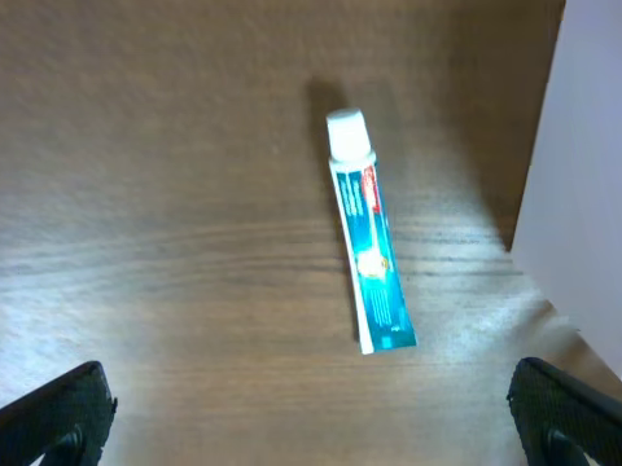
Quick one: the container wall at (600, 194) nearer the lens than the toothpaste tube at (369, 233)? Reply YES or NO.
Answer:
YES
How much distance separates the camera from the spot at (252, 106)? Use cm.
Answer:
19.7 centimeters
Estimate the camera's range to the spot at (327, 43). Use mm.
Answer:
185 millimeters
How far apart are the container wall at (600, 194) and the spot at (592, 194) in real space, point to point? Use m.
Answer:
0.005 meters
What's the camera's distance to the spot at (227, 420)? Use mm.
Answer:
288 millimeters
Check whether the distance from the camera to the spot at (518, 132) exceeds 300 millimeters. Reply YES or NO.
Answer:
NO
